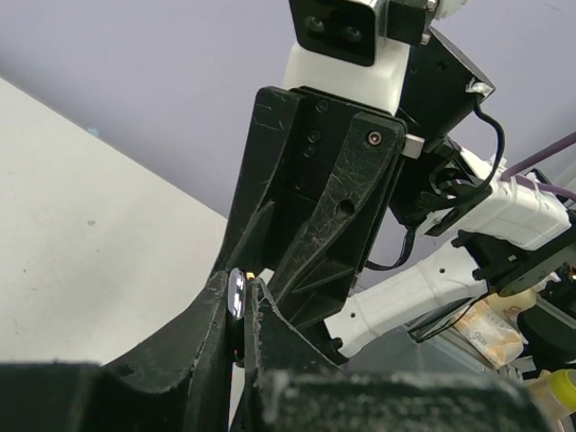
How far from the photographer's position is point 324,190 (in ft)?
0.754

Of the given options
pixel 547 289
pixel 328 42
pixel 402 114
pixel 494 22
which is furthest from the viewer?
pixel 547 289

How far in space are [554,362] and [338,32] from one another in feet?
5.665

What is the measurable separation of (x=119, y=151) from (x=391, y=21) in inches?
30.56

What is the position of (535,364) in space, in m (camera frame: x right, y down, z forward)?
(0.831, 0.502, 1.581)

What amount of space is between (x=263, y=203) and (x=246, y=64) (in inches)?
23.02

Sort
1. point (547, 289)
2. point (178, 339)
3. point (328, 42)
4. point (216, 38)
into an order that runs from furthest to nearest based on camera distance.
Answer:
1. point (547, 289)
2. point (216, 38)
3. point (328, 42)
4. point (178, 339)

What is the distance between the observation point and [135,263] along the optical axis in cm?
68.0

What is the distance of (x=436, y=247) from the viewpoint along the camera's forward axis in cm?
84.5

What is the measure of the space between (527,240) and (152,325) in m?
0.475

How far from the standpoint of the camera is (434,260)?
56.6 cm

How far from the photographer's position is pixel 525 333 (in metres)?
1.503

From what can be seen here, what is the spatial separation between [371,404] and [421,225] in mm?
326

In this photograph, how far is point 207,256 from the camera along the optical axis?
77.2 cm

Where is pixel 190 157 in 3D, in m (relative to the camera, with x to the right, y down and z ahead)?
(-0.185, -0.110, 0.861)

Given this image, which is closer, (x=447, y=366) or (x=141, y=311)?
(x=141, y=311)

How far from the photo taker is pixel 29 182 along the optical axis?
26.59 inches

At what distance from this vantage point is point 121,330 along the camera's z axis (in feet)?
1.959

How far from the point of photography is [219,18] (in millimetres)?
715

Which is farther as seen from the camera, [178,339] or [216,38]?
[216,38]

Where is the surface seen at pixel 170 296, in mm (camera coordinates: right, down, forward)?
(-177, 121, 676)

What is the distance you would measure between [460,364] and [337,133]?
85.7cm

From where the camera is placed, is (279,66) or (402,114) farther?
(279,66)
